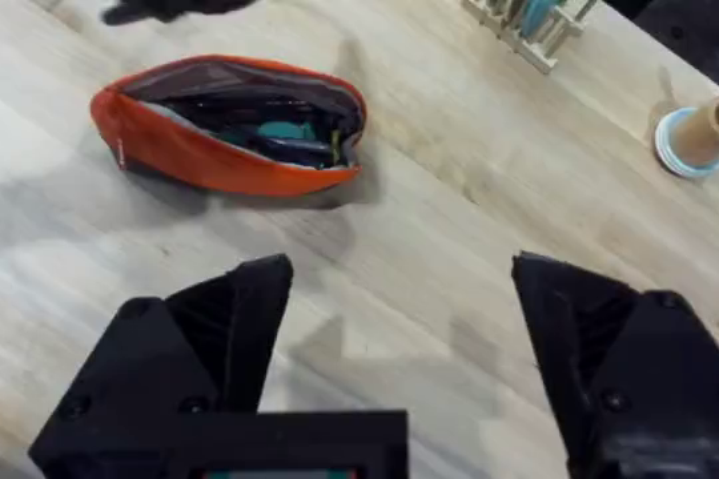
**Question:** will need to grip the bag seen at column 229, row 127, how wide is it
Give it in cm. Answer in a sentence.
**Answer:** That'd be about 11.3 centimetres.

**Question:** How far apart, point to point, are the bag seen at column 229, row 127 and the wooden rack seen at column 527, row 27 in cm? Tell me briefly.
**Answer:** About 31.9 centimetres, straight-line.

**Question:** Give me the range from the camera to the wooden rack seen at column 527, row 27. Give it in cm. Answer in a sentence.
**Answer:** I'd estimate 50.9 centimetres.

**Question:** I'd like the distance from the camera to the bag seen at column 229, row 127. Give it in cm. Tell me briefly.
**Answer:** Around 44.0 centimetres.

